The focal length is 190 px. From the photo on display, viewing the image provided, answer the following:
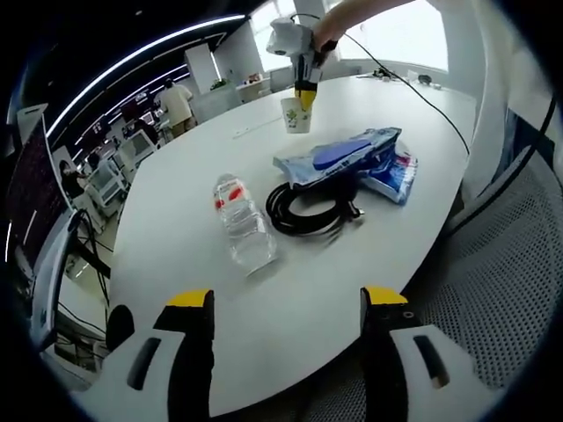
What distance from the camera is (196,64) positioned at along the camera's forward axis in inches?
147.12

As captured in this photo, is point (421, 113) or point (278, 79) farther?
point (278, 79)

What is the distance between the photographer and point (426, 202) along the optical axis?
209 mm

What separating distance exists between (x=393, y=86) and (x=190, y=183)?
1190 mm

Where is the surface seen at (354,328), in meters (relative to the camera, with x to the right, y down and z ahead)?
(0.061, 0.108, 0.134)

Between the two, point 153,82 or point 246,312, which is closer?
point 246,312

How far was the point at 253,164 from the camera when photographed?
38.2 cm

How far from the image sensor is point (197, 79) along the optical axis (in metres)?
4.02

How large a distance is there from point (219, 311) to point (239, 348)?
4.9 cm

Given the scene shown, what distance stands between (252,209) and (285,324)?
127 mm

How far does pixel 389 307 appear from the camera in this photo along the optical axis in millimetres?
85

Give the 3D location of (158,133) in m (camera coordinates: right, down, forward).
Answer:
(-1.991, -1.173, 2.190)

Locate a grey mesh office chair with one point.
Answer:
(519, 264)

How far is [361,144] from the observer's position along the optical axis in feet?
0.90

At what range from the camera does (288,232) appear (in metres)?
0.23

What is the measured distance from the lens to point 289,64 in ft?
9.94

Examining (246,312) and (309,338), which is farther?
(246,312)

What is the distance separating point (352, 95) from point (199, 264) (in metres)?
0.86
